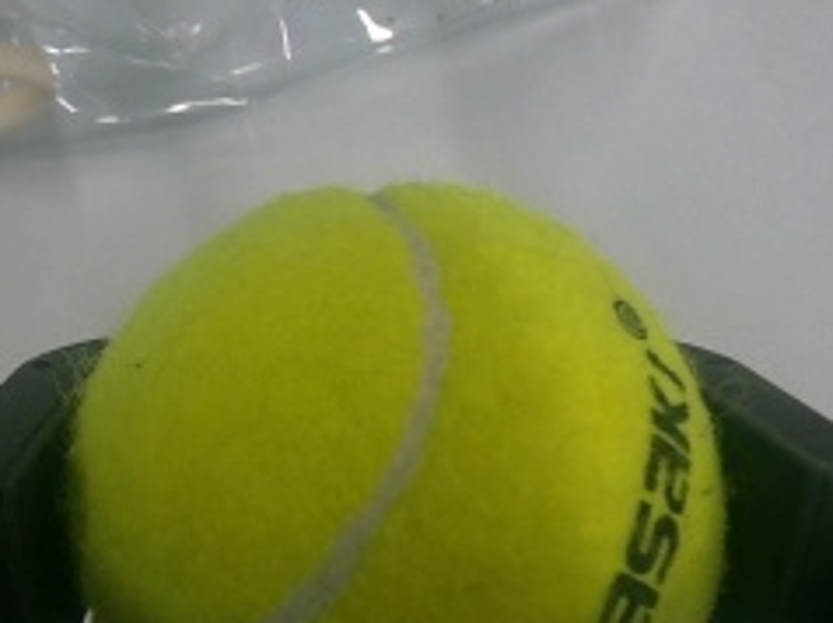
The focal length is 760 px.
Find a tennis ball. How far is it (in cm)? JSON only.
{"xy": [397, 467], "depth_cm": 6.2}
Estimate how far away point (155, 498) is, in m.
0.07
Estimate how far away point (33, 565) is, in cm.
7.6
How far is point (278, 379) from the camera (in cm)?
6.7
